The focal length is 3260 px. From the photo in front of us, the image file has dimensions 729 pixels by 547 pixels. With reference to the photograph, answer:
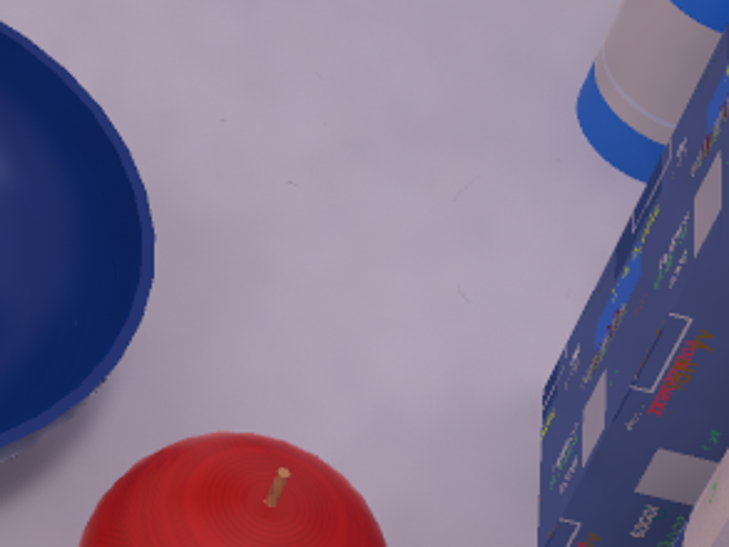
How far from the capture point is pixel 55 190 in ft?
2.529

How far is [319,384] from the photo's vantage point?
2.578 feet

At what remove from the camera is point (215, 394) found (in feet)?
2.540

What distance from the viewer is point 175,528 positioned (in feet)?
2.191
